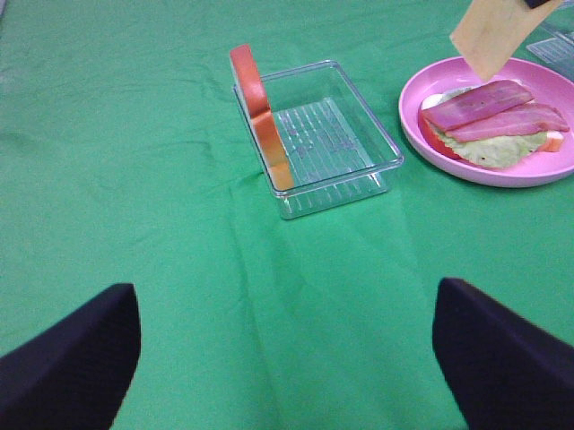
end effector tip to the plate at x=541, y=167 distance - 44.1 centimeters.
